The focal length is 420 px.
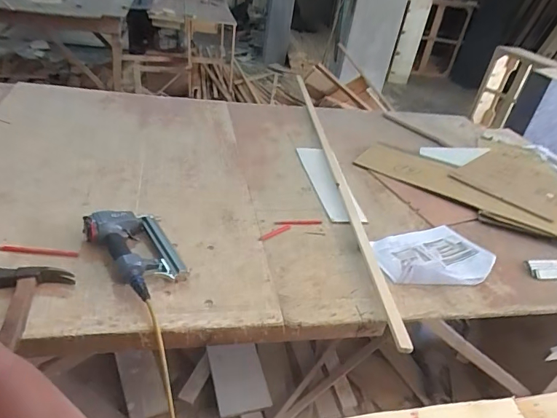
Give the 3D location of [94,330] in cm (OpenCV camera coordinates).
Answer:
(-32.9, 21.6, 74.9)

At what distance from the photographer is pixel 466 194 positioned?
4.245 feet

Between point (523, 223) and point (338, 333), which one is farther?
point (523, 223)

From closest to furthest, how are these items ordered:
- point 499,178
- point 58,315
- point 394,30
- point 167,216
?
point 58,315, point 167,216, point 499,178, point 394,30

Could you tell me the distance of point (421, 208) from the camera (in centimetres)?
123.5

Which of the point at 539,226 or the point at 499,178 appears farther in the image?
the point at 499,178

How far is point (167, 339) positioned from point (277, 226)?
0.420 m

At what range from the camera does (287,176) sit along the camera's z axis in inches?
52.39

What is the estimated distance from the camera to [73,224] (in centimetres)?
103.8

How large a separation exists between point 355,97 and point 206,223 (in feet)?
4.735

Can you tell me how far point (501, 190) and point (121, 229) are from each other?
1.120 metres

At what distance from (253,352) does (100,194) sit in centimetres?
81.7

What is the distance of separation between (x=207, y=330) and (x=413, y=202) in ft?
2.474

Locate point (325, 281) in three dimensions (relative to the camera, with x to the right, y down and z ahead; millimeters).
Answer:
(103, 160, 926)

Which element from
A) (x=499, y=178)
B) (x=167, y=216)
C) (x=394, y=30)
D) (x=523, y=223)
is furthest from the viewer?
(x=394, y=30)

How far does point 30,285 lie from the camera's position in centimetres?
79.1

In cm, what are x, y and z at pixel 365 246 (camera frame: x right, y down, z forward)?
(21.8, 9.4, 105.7)

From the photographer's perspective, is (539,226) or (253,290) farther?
(539,226)

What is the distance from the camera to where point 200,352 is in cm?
157.9

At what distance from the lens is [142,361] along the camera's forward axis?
154.9 cm

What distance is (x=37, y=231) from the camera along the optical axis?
1.042 metres

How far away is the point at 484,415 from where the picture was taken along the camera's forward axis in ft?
1.164

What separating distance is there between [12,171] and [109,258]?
0.482 m
